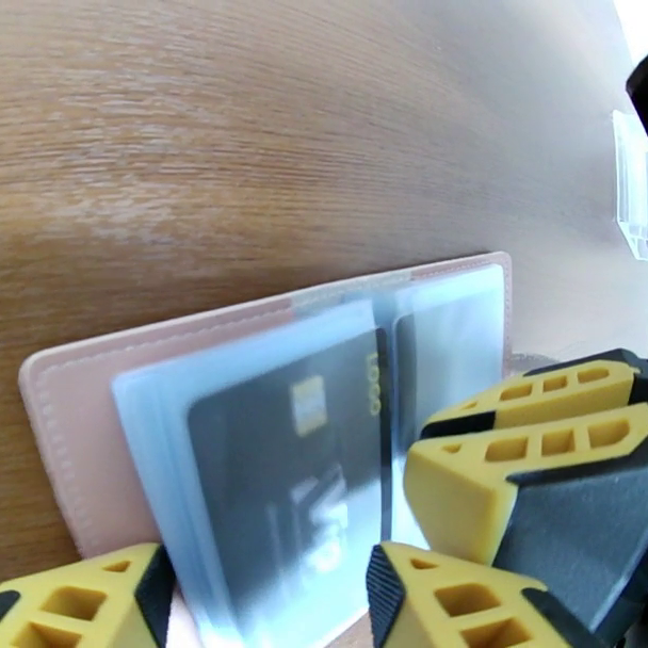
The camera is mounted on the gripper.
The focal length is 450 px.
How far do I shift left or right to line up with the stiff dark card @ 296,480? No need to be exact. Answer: For the stiff dark card @ 296,480: 3 mm to the right.
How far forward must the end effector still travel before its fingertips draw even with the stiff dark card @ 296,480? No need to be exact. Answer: I'd say 16 mm.
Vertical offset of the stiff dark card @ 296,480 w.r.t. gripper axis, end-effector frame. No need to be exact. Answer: Approximately 9 mm up.
